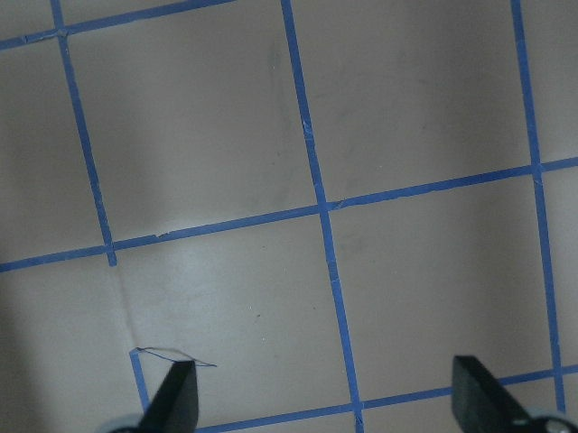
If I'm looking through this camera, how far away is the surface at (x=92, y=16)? 44.7 centimeters
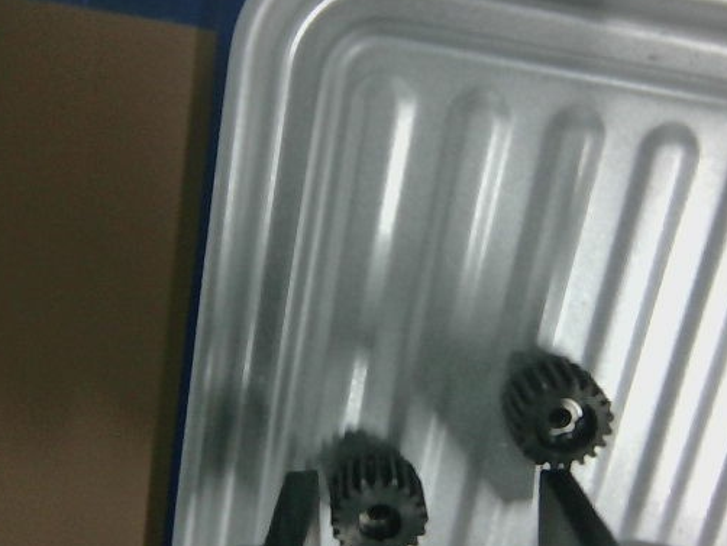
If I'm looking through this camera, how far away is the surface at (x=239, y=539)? 16.2 centimeters
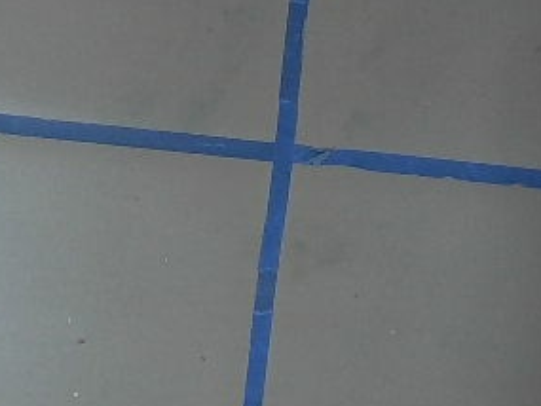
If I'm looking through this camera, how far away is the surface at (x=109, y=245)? 45.3 centimeters
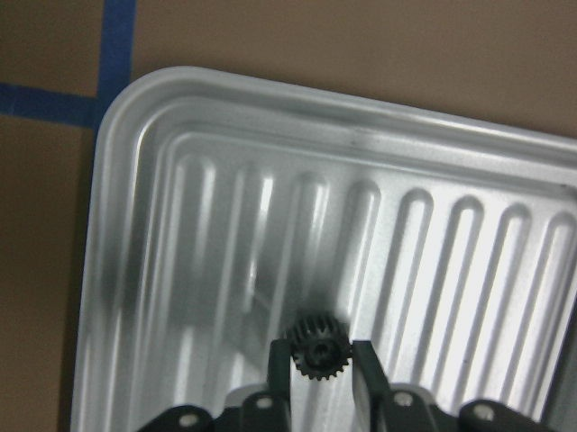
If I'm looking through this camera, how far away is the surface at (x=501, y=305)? 16.9 centimeters
